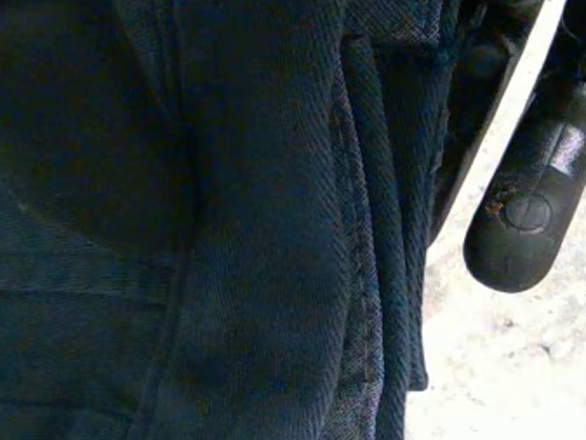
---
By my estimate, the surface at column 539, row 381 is 60 cm from the camera.
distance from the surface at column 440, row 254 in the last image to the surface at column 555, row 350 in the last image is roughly 14 cm
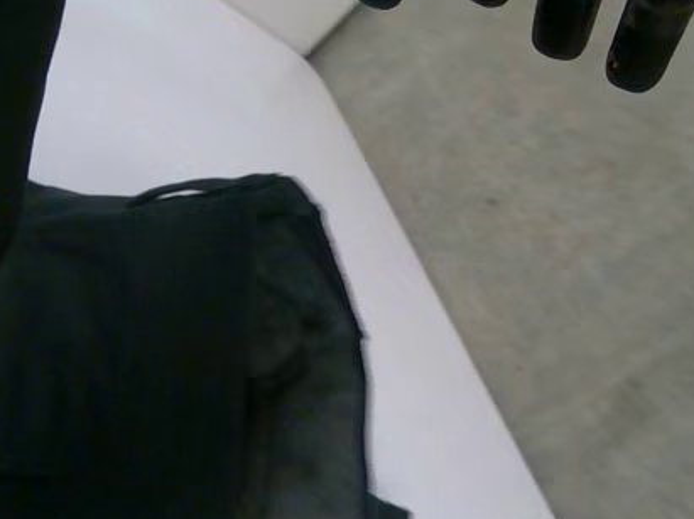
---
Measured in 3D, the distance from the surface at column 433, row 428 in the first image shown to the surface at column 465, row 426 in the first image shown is 3 cm.
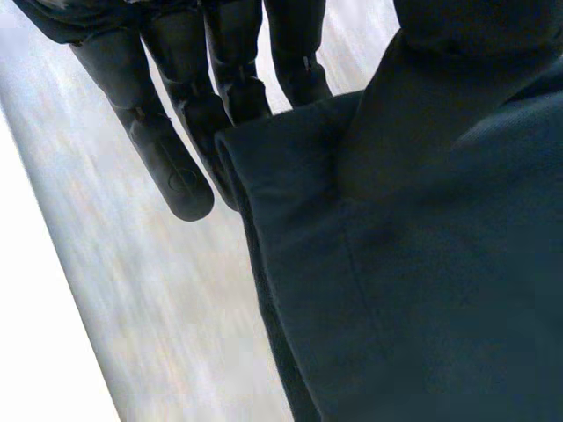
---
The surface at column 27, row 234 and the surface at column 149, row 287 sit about 22 cm from each other.
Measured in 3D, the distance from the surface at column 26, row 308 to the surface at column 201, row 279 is 25 cm.
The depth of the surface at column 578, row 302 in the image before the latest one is 59 cm.
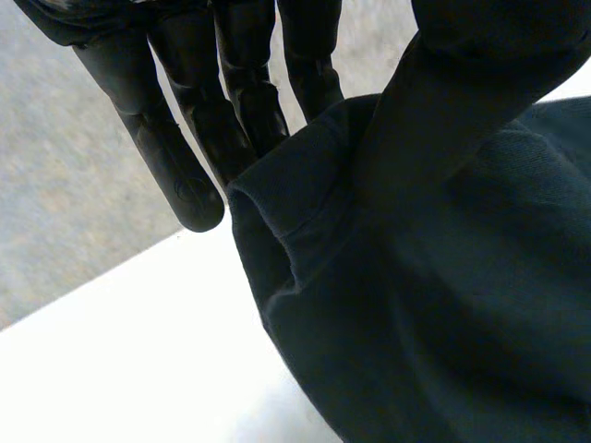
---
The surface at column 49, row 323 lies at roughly 56 cm from the camera.
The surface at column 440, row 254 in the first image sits 66 cm from the camera.
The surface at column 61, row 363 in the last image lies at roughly 44 cm from the camera.
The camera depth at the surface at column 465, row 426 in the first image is 63 cm.
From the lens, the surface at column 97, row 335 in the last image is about 47 cm away.
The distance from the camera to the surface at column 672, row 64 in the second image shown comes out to 59 cm.
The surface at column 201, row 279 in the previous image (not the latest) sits 58 cm from the camera.
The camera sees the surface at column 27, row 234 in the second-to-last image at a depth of 58 cm.
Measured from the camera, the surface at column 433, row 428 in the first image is 64 cm away.
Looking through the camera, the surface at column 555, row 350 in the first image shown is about 60 cm away.
